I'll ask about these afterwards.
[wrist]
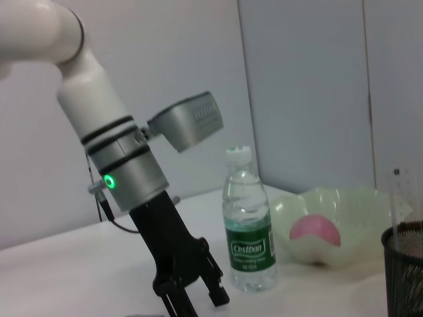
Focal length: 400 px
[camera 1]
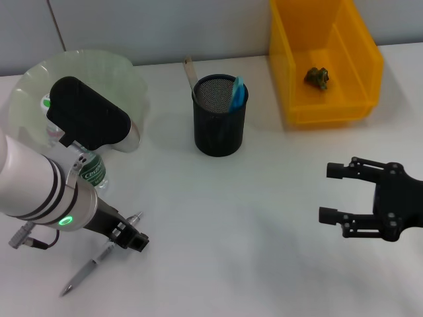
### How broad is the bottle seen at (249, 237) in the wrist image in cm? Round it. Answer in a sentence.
The bottle seen at (249, 237) in the wrist image is roughly 6 cm across.

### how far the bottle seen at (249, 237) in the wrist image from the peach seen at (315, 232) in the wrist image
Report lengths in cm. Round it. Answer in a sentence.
As the crow flies, the bottle seen at (249, 237) in the wrist image to the peach seen at (315, 232) in the wrist image is 10 cm.

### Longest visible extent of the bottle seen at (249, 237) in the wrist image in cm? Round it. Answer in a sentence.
The true length of the bottle seen at (249, 237) in the wrist image, not its pixel size, is 18 cm.

